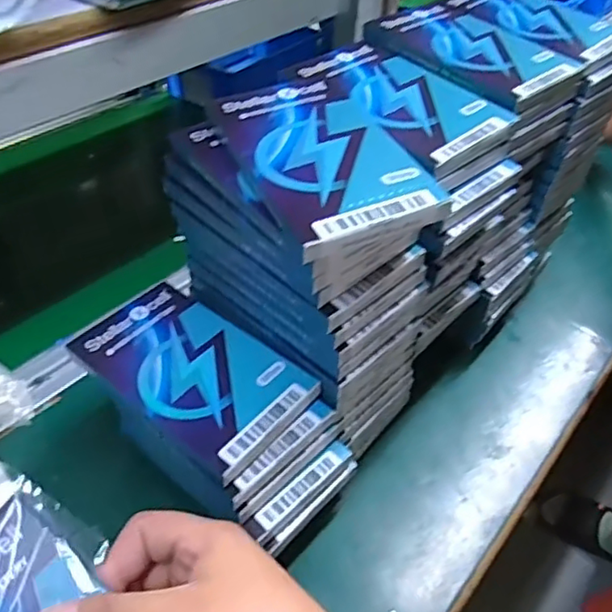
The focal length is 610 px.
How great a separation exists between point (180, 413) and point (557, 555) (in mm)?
1059

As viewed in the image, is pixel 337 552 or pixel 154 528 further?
pixel 337 552

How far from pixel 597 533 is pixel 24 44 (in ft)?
3.930

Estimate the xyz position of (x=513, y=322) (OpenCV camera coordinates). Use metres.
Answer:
(0.178, 0.014, 0.523)

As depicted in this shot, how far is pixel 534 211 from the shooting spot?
47.5cm

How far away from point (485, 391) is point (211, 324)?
0.752 feet

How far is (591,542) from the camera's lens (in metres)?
1.126

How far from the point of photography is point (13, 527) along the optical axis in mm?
262

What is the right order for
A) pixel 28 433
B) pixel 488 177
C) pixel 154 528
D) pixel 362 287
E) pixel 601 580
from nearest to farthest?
pixel 154 528 < pixel 362 287 < pixel 488 177 < pixel 28 433 < pixel 601 580

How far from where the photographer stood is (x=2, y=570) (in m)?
0.254

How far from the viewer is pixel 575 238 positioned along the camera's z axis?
605mm

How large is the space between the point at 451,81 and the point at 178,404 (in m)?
0.261

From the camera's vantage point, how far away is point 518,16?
0.458 metres

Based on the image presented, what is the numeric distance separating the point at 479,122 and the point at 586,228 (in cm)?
34.2

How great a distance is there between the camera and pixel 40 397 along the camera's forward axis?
17.36 inches

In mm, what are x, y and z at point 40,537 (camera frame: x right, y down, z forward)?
(-113, 98, 258)

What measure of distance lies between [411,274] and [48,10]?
0.264 meters

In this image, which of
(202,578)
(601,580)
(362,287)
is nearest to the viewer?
(202,578)

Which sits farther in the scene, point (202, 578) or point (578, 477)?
point (578, 477)

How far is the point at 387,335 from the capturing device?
350mm

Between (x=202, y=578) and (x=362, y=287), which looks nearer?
(x=202, y=578)

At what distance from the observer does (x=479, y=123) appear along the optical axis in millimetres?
360

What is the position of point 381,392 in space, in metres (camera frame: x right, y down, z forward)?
(0.048, 0.056, 0.388)
